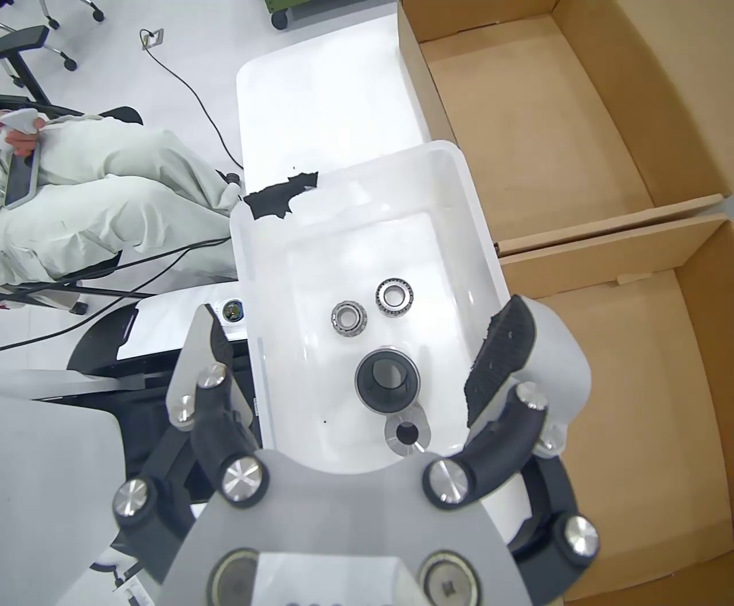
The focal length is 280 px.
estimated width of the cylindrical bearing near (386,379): 51 mm
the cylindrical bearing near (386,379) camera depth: 221 mm
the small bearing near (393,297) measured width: 38 mm
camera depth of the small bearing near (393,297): 285 mm
